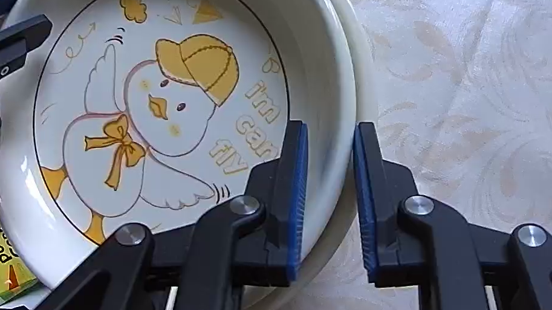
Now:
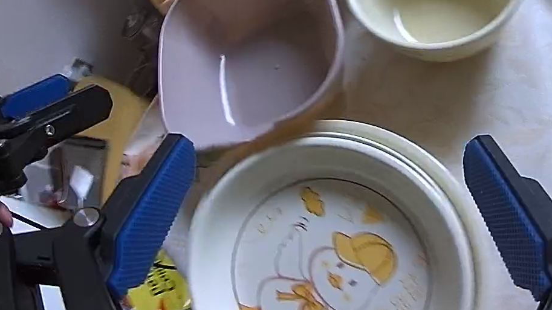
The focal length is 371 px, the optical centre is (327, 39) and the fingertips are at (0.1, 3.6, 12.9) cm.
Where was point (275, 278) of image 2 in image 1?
[83, 117]
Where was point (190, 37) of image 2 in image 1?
out of view
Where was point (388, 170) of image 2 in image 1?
out of view
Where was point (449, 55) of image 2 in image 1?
out of view
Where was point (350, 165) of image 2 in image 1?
out of view
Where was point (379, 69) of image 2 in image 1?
out of view
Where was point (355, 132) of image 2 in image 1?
out of view
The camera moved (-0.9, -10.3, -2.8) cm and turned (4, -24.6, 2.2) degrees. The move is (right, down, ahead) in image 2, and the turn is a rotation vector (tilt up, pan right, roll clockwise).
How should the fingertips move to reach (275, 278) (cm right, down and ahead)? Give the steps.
Same point in image 1: (83, 117)
Lens distortion: too large to triangulate
Depth ~ 20.7 cm
Right of the camera ~ -3.5 cm
Down from the camera ~ 15.8 cm
Offset = (right, down, depth) - fingertips = (-3.5, 15.8, 20.7) - (0.1, 3.6, 12.9) = (-3.6, 12.2, 7.8) cm
Between the fingers? no
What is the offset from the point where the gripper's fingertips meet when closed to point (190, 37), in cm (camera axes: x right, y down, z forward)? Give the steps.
Same point in image 1: out of view, so can't triangulate
Depth ~ 30.0 cm
Right of the camera ~ -11.6 cm
Down from the camera ~ -0.2 cm
Offset = (right, down, depth) - fingertips = (-11.6, -0.2, 30.0) - (0.1, 3.6, 12.9) = (-11.7, -3.8, 17.1) cm
Between the fingers? no
